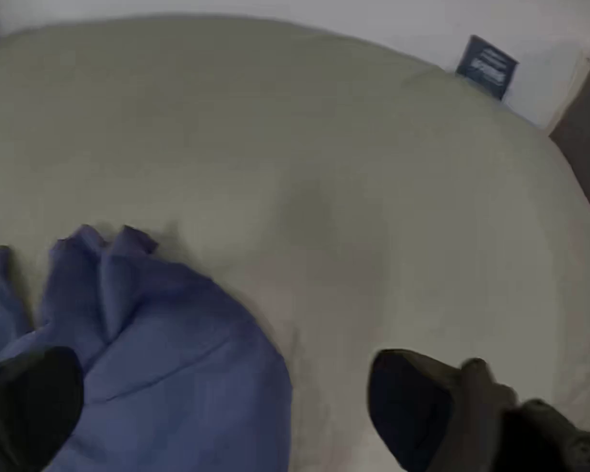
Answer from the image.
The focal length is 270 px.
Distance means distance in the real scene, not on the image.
**how far the spot at (152, 46) from the spot at (34, 34)**
I'd say 683 mm.

**Quick one: depth of the spot at (413, 347)?**
It's roughly 212 mm from the lens.

**which is deeper the spot at (236, 6) or the spot at (152, 46)**
The spot at (236, 6).

**Which one is closer up, the spot at (358, 339) or the spot at (34, 34)?**
The spot at (358, 339) sits closer.

